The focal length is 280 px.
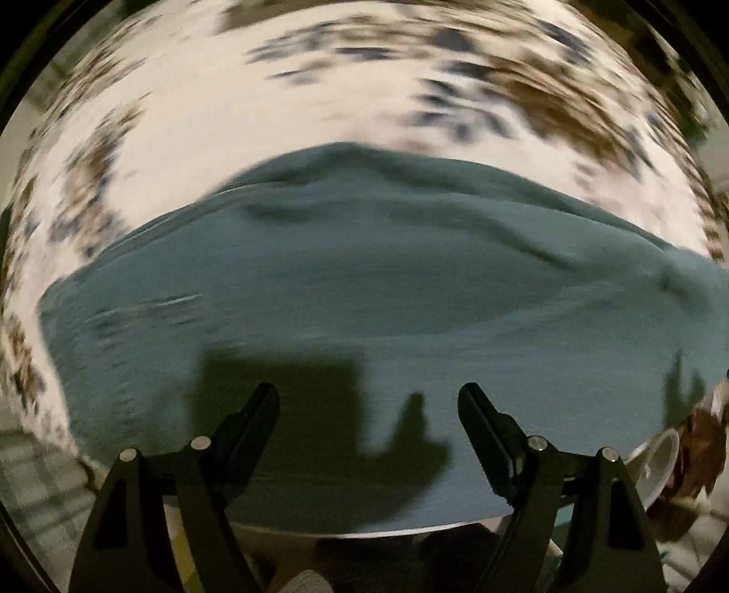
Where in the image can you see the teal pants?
(364, 273)

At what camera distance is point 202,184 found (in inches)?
8.15

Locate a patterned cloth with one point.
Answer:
(283, 119)

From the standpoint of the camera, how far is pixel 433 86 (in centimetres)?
23.5
